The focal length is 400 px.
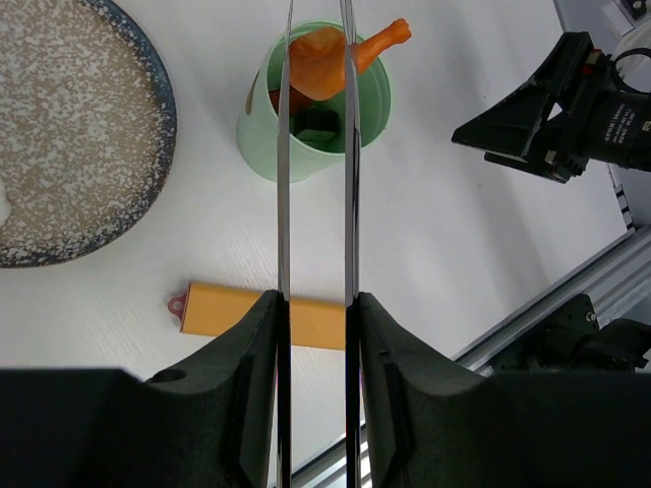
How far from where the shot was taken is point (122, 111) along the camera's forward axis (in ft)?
1.26

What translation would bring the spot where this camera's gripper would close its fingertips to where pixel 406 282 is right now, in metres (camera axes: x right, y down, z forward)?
(0.103, 0.024, 0.355)

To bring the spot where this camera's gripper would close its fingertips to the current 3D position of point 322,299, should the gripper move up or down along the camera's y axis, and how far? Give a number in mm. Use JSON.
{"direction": "down", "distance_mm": 41}

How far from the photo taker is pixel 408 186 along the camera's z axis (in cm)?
49.9

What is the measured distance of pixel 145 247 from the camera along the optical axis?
40.0 cm

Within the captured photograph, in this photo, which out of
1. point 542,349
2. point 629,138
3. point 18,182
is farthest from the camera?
point 542,349

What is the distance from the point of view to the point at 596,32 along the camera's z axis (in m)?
0.59

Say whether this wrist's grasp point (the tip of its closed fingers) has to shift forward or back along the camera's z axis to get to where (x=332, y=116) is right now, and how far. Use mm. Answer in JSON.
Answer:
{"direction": "forward", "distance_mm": 262}

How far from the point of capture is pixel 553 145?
34.0cm

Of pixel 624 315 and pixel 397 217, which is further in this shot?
pixel 624 315

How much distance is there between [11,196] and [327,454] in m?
0.43

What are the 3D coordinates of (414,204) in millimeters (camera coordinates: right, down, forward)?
(111, -54, 504)

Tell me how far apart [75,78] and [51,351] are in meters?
0.26

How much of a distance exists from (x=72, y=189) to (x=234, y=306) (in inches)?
7.44

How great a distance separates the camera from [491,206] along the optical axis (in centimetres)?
54.6

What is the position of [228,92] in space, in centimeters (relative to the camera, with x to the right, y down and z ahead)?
(-10.6, -16.7, 42.3)

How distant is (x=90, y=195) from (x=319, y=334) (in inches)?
10.66

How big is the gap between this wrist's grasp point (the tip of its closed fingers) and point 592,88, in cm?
30.6

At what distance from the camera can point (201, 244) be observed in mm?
419

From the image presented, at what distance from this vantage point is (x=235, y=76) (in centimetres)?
42.4

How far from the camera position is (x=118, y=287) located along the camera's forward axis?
0.39 m

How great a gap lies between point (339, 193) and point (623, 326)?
382 millimetres

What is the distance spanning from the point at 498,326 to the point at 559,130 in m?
0.31

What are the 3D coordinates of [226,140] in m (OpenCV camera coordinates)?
(-0.108, -0.115, 0.424)

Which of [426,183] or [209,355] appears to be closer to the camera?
[209,355]

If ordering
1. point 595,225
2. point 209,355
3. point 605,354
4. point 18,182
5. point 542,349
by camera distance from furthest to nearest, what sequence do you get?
point 595,225 → point 542,349 → point 605,354 → point 18,182 → point 209,355
